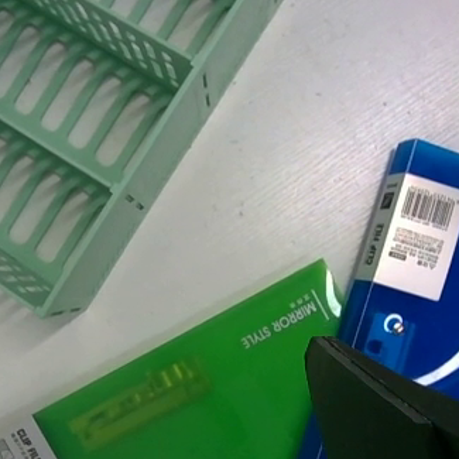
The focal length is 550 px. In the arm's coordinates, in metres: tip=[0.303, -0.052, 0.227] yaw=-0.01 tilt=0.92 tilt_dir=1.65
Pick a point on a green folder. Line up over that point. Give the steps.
Green folder: at (175, 448)
Where the gripper would land: (196, 321)
Gap right in the picture ≈ -0.014 m
Gap up in the picture ≈ -0.085 m
Picture right, in the arm's axes = (cos(yaw), sin(yaw)) = (cos(-0.01), sin(-0.01)) = (1.000, -0.010)
Picture up, in the arm's axes = (-sin(yaw), cos(yaw)) = (0.010, 1.000)
Move = gap right × picture right + gap up × picture up = -0.014 × (1.000, -0.010) + (-0.085) × (0.010, 1.000) = (-0.015, -0.085) m
Target = tip + move = (0.303, -0.052) + (-0.015, -0.085) = (0.288, -0.137) m
Length of the move = √((-0.015)² + (-0.085)²) = 0.086 m
Lined up to begin with (within 0.02 m)? 0.086 ≥ 0.02, so no
